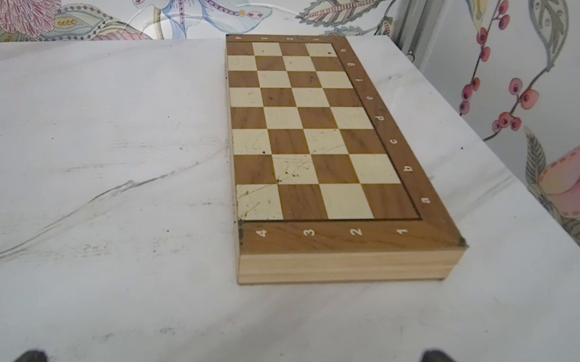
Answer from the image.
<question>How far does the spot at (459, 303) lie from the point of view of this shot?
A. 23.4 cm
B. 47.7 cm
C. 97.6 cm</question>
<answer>A</answer>
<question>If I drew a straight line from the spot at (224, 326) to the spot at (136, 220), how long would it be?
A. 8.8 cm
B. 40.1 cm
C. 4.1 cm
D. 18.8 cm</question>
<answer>A</answer>
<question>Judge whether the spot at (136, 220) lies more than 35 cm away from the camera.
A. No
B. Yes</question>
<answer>A</answer>
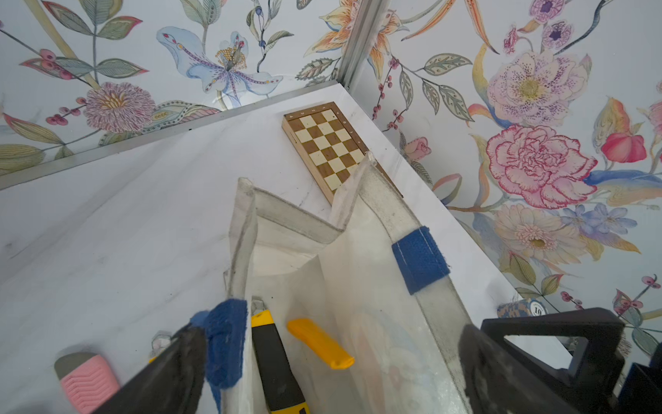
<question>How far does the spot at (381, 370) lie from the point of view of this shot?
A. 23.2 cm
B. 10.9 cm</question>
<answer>A</answer>
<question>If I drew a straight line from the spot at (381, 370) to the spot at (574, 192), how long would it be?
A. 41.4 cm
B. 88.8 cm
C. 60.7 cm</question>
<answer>A</answer>
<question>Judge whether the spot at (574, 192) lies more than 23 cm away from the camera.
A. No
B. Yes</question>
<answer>B</answer>
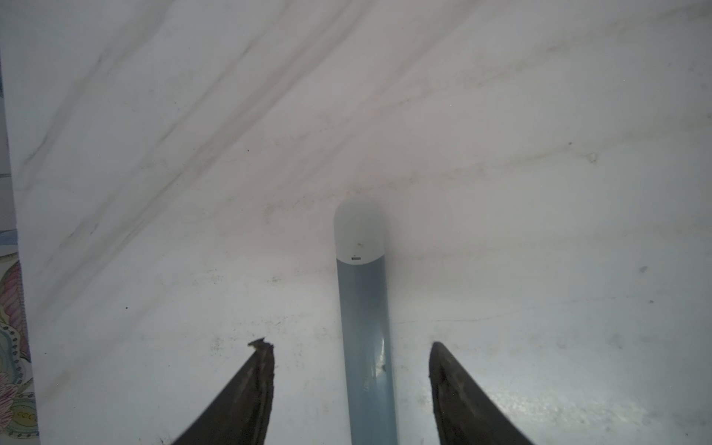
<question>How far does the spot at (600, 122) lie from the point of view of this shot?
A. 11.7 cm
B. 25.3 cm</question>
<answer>A</answer>
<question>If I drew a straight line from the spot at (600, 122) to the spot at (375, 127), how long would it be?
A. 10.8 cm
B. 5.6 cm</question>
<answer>A</answer>
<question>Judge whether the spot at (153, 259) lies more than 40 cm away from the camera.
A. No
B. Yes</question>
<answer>A</answer>
